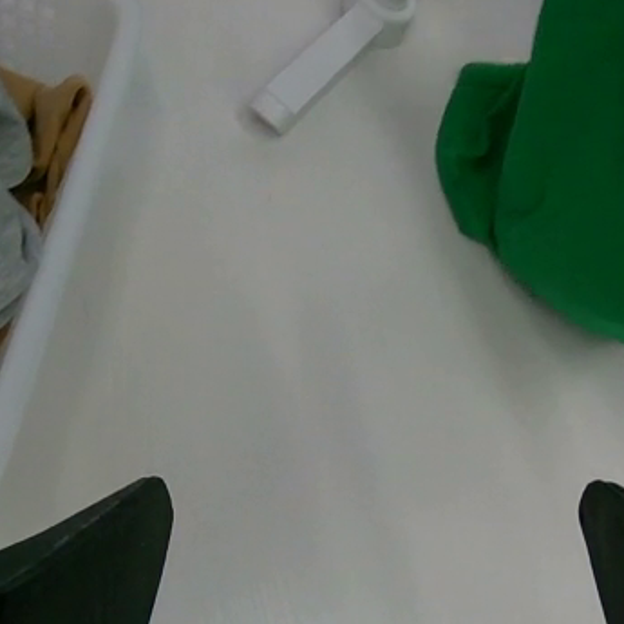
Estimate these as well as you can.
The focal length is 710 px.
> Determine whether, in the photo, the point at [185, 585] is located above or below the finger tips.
The point at [185, 585] appears below the finger tips in the photo.
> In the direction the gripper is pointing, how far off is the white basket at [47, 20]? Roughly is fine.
Estimated 34cm.
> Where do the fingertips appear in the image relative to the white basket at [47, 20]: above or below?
In the image, the fingertips are below the white basket at [47, 20].
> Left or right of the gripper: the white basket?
That's left.
